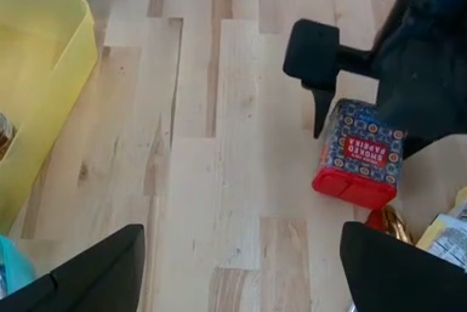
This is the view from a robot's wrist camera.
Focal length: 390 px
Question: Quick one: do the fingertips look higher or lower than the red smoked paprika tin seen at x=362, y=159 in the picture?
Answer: lower

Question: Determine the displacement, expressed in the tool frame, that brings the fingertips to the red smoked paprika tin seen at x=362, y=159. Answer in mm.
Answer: right by 122 mm, down by 51 mm, forward by 224 mm

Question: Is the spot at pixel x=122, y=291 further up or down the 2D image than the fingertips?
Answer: down

